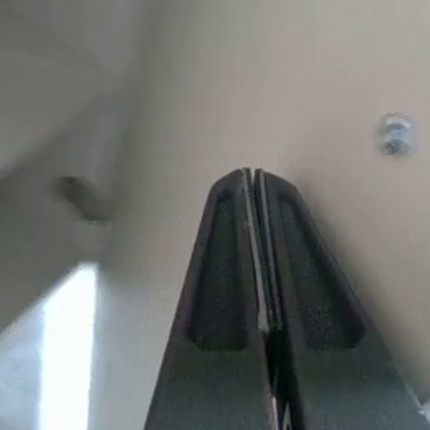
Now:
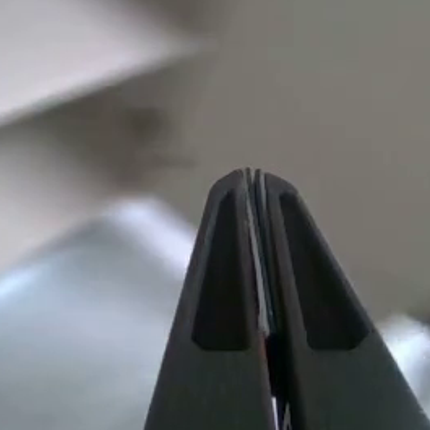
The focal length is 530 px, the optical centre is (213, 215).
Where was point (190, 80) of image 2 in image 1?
[108, 133]
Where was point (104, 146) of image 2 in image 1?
[31, 221]
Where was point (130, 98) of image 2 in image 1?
[46, 164]
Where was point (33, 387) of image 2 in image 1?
out of view
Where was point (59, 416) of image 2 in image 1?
out of view
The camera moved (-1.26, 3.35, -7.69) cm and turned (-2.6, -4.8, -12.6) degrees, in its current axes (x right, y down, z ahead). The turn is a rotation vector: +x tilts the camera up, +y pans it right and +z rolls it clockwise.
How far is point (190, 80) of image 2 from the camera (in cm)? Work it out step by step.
Match in image 1: (108, 133)
Lens distortion: small
Corrected for the turn = (108, 133) rotated by (2.6, 4.8, 12.6) degrees = (175, 93)
Parallax in x = 175 - 190 = -15 px
Pixels from centre = 175 - 213 = -38 px
Depth = (focal length * move right - pixels from centre * move ahead) / parallax = (530 * (-1.26) - (-38) * (-7.69)) / (-15) = (-667.8 - 292.22) / (-15) = -960.02 / (-15) = 64.0 cm
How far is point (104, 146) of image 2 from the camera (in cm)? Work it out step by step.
Match in image 1: (31, 221)
Lens distortion: small
Corrected for the turn = (31, 221) rotated by (2.6, 4.8, 12.6) degrees = (84, 163)
Parallax in x = 84 - 104 = -20 px
Pixels from centre = 84 - 213 = -129 px
Depth = (focal length * move right - pixels from centre * move ahead) / parallax = (530 * (-1.26) - (-129) * (-7.69)) / (-20) = (-667.8 - 992.01) / (-20) = -1659.81 / (-20) = 83.0 cm
